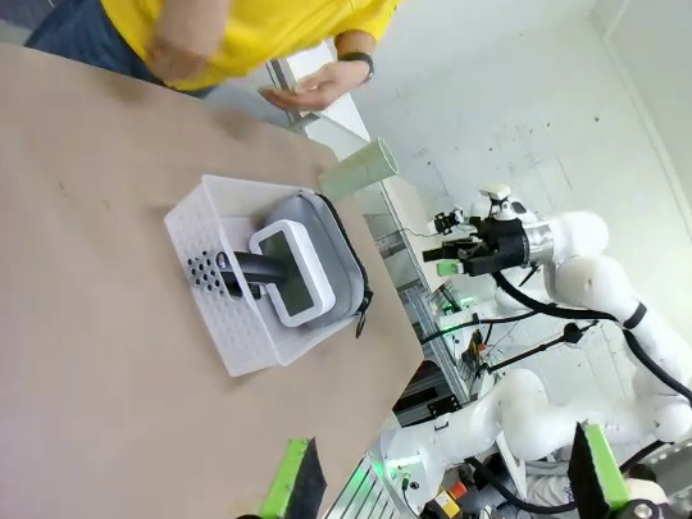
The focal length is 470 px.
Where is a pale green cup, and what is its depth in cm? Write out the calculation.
Position in the image: (359, 169)
Opposite edges: (319, 187), (391, 154)
Span in pixels = sqrt((391 - 319)^2 + (187 - 154)^2) = 79 px
Actual span ≈ 16.9 cm
Distance from the camera = focal length * actual span / span in pixels = 470 * 16.9 / 79 = 100.5 cm
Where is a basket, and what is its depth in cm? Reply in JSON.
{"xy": [238, 327], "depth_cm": 46.0}
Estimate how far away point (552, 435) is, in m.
0.885
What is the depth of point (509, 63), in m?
3.176
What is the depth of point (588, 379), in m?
3.433
